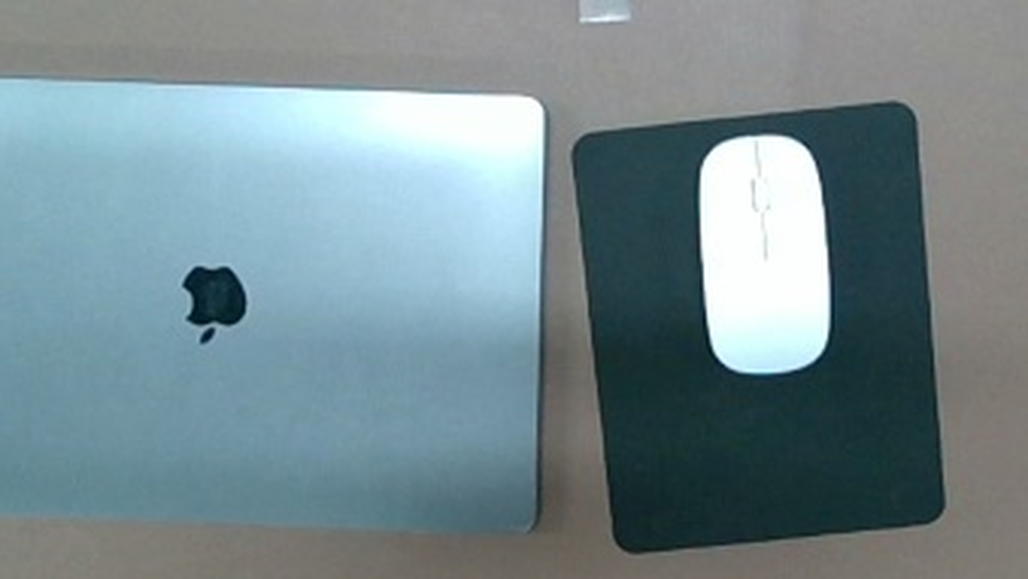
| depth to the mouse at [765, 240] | 0.559 m |
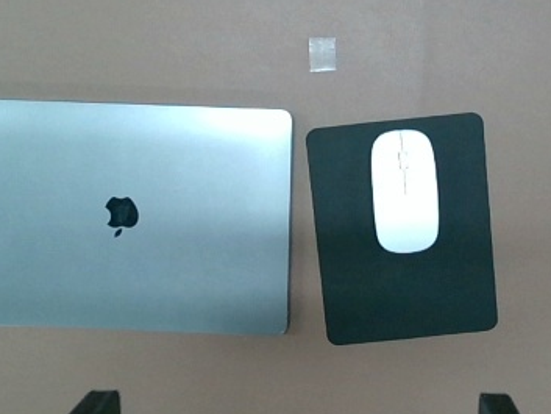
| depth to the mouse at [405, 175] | 0.558 m |
